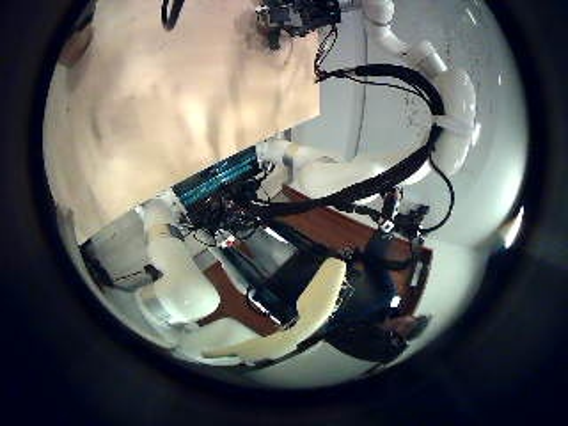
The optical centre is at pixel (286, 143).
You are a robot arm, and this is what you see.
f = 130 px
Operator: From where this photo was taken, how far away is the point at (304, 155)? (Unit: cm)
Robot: The depth is 40.1 cm.
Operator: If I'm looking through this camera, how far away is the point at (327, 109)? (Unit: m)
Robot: Roughly 1.147 m.
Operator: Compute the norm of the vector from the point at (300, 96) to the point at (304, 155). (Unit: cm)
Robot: Roughly 29.8 cm.
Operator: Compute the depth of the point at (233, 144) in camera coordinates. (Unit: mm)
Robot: Its depth is about 385 mm.
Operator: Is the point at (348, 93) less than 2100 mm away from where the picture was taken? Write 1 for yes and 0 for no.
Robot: 1
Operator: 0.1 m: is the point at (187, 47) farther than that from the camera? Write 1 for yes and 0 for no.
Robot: 1
